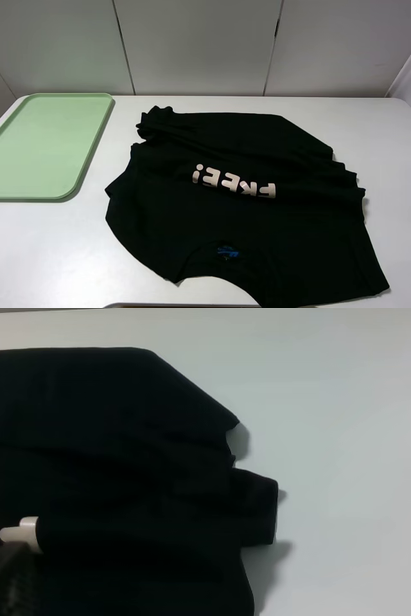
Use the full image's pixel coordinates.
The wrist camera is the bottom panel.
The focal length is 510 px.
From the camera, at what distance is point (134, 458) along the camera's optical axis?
1.517 ft

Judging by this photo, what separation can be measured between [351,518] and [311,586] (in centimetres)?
7.5

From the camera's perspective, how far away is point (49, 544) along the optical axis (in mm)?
404

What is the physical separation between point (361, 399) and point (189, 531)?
0.242m

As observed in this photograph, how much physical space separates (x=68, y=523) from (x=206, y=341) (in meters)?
0.310

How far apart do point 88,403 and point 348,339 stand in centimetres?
31.0

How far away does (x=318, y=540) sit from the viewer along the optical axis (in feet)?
1.395

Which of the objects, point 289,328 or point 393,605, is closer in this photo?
point 393,605

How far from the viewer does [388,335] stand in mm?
601

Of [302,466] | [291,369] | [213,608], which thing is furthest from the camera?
[291,369]

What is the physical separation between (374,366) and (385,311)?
0.376ft

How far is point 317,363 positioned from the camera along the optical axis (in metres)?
0.575

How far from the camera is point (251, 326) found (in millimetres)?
634

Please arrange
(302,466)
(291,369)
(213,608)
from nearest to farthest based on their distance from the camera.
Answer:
(213,608) < (302,466) < (291,369)

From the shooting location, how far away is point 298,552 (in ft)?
1.373

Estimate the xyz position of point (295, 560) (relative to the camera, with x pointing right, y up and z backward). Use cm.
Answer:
(7.2, -7.9, -41.5)

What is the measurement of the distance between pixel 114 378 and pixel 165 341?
4.16 inches

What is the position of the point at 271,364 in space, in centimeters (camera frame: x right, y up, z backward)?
(7.5, 11.1, -58.0)

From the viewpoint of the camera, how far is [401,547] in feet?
1.361

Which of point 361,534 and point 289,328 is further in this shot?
point 289,328

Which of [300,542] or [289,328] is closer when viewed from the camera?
[300,542]

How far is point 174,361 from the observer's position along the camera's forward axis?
59.9cm

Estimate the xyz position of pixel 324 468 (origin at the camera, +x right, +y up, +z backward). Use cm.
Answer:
(11.0, -0.5, -47.4)
